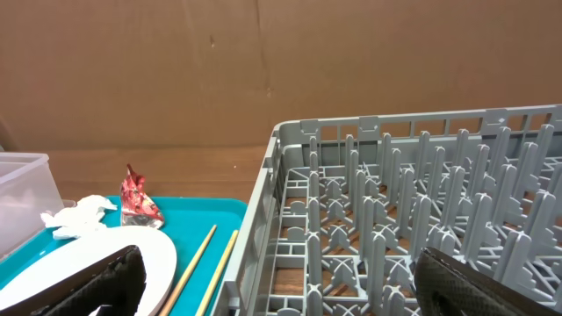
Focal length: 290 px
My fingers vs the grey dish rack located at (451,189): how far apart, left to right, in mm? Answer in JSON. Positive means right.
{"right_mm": 191}
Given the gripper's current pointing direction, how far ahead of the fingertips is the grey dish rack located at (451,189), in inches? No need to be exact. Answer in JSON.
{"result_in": 8}
